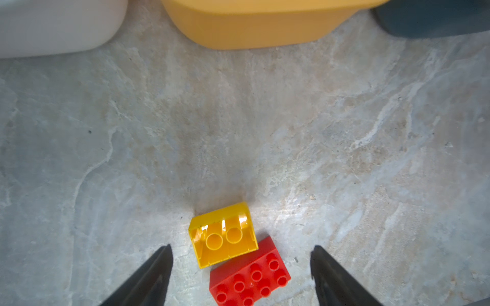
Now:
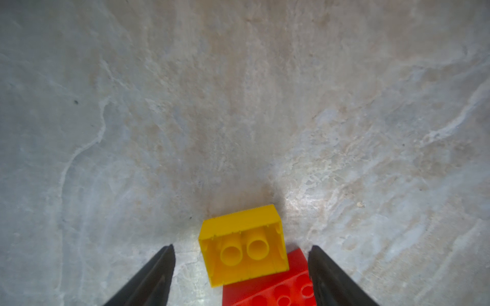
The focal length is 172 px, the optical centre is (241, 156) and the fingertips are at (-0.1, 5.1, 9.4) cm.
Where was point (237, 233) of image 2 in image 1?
[217, 223]
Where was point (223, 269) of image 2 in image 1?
[208, 253]
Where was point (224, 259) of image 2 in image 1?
[208, 245]
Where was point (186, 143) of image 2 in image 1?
[177, 158]
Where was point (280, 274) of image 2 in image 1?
[252, 253]
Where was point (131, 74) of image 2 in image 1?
[133, 110]
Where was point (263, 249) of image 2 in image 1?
[238, 234]
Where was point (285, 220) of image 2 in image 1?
[257, 214]
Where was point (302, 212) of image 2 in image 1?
[268, 206]
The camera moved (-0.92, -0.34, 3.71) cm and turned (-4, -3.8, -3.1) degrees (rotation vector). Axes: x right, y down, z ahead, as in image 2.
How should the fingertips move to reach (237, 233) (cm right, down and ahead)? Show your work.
Same point in image 1: (217, 223)
Lens distortion: small, but non-square pixels can throw off triangulation
Depth ~ 9.9 cm
Right of the camera ~ -0.2 cm
Down from the camera ~ 4.2 cm
From the fingertips = (right, down, depth) - fingertips = (-0.2, 4.2, 9.9) - (-0.1, 5.1, 9.4) = (-0.1, -0.9, 0.5) cm
Between the fingers? maybe
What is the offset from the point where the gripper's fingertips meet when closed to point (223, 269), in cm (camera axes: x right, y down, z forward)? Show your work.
Same point in image 1: (208, 253)
Lens distortion: small
With the camera's turn undone = (208, 253) rotated by (4, 3.8, 3.1) degrees = (216, 235)
Parallax in y = 235 - 269 = -34 px
Pixels from centre = 235 - 156 = 79 px
Depth = (focal length * move down - pixels from centre * move ahead) / parallax = (172 * (-0.34) - 79 * 3.71) / (-34) = (-58.48 - 293.09) / (-34) = -351.57 / (-34) = 10.3 cm
Right of the camera ~ -1.1 cm
Down from the camera ~ 6.3 cm
From the fingertips = (right, down, depth) - fingertips = (-1.1, 6.3, 10.3) - (-0.1, 5.1, 9.4) = (-1.0, 1.2, 0.9) cm
Between the fingers? maybe
